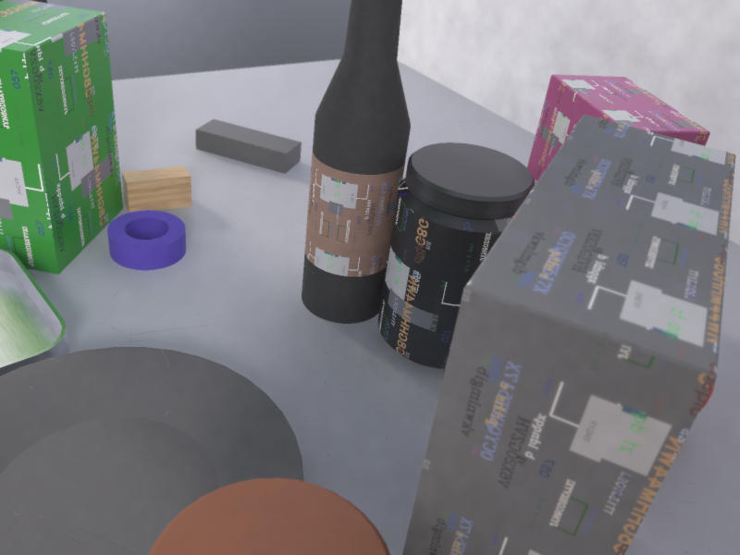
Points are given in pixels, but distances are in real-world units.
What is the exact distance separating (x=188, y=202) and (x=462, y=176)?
0.279 m

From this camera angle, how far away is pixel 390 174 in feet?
1.436

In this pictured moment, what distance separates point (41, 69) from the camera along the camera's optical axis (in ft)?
1.423

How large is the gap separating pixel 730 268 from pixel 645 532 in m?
0.332

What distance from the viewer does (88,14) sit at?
49.0 cm

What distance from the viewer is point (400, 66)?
991mm

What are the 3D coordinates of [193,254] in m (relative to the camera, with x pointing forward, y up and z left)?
(0.543, 0.017, 0.135)

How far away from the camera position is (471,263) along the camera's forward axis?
41.3cm

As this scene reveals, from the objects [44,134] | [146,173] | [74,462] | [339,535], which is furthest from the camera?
[146,173]

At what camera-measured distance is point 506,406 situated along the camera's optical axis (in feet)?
0.611

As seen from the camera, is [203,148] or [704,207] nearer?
[704,207]

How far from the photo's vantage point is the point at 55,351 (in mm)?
414

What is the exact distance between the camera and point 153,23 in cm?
313.7

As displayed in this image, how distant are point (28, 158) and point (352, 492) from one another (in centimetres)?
29.3

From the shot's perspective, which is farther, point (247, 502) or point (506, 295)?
point (247, 502)

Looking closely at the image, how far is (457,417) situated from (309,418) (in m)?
0.232

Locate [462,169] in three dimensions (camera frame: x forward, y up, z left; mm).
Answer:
(420, 64, -55)
